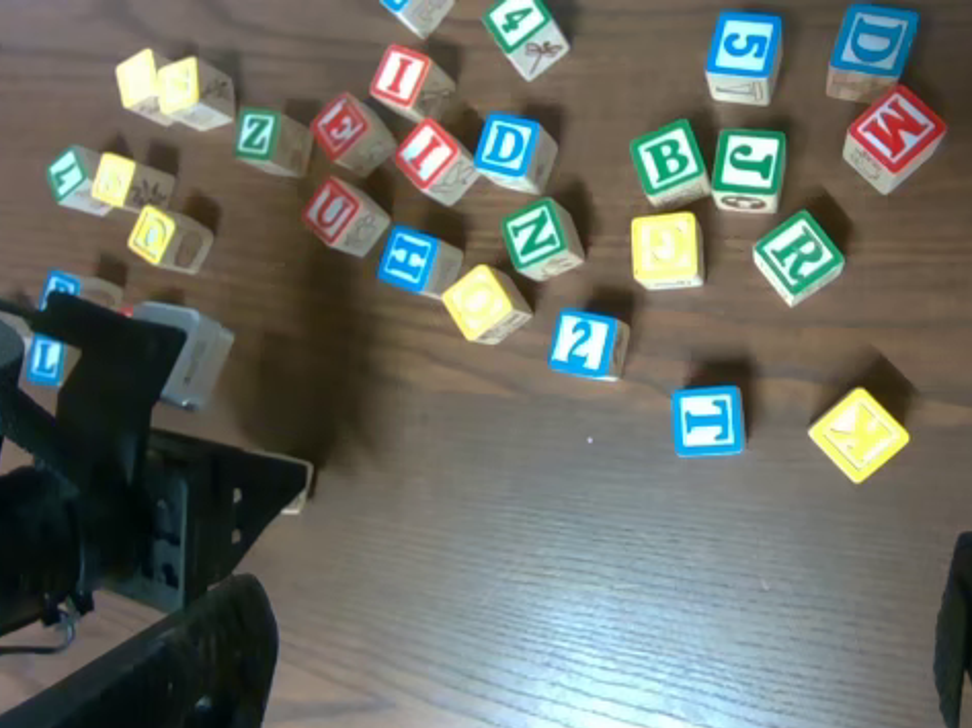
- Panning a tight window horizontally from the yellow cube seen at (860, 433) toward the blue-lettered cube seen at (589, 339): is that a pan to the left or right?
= left
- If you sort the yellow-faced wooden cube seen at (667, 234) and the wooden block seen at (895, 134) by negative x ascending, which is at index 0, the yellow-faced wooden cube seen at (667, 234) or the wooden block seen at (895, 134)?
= the wooden block
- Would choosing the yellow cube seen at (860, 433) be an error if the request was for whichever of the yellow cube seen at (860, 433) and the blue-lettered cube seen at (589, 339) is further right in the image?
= no
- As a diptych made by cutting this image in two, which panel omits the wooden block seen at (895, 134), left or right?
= left
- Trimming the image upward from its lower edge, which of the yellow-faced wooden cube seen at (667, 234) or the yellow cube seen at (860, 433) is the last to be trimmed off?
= the yellow-faced wooden cube
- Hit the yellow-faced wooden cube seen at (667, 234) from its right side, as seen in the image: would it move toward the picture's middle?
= yes
